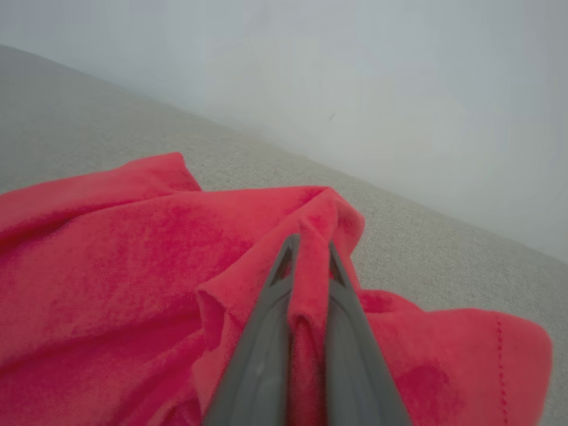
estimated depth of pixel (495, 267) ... 24 cm
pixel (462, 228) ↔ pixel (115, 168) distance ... 30 cm
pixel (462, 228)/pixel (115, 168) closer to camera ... pixel (115, 168)
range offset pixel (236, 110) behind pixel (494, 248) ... 23 cm
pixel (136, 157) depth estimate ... 23 cm
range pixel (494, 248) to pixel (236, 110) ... 41 cm
